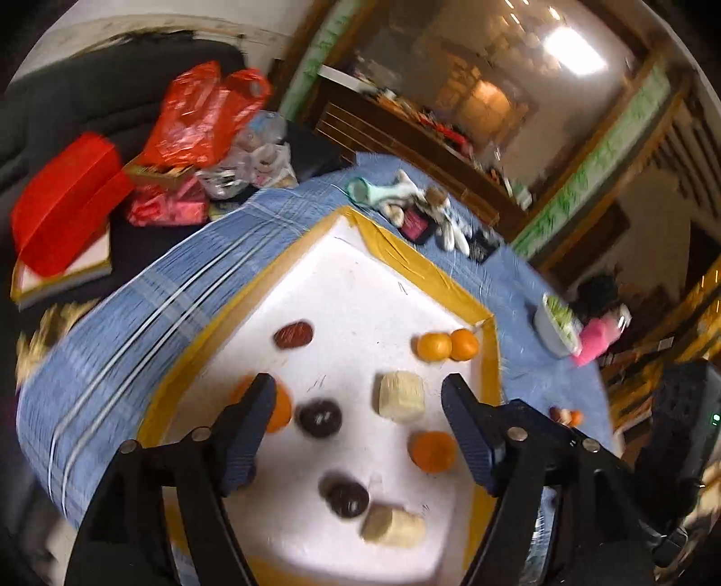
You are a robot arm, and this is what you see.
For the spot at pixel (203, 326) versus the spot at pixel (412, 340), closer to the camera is the spot at pixel (203, 326).
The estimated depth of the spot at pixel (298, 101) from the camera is 1.214 meters.
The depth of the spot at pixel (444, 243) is 0.426 meters.
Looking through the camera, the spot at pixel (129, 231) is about 0.488 meters away.
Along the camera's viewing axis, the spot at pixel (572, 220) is 1.097 meters out.
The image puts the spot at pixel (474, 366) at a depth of 0.295 meters.
